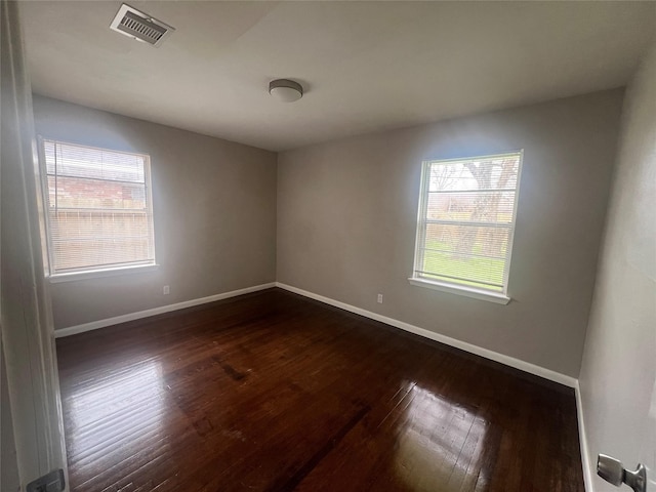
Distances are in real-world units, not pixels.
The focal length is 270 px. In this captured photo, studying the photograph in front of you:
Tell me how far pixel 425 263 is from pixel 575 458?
1.94 m

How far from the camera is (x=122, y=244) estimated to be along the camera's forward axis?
10.9ft

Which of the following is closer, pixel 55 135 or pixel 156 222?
pixel 55 135

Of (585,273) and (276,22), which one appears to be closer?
(276,22)

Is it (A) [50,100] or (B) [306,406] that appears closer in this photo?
(B) [306,406]

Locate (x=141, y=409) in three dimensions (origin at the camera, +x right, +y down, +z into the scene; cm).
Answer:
(-133, 117, 193)

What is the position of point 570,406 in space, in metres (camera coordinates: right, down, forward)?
(1.91, 1.26, 2.11)

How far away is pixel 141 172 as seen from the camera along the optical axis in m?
3.41

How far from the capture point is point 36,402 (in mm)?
550

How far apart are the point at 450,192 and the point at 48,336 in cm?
319

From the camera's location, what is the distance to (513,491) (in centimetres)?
145

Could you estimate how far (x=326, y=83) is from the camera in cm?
221

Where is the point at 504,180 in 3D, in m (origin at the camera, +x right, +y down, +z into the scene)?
(1.72, -0.63, 2.62)

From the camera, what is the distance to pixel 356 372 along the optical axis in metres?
2.46

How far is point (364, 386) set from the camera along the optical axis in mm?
2268

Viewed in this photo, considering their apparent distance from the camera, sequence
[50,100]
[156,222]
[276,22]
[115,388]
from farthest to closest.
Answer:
1. [156,222]
2. [50,100]
3. [115,388]
4. [276,22]

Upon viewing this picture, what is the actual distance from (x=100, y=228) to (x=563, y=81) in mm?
4653

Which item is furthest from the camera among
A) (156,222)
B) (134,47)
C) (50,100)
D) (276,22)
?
(156,222)

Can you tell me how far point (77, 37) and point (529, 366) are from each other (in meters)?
4.35

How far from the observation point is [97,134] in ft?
9.73

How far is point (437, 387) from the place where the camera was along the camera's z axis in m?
2.29

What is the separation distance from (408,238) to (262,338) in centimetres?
208

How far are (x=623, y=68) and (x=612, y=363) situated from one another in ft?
6.33
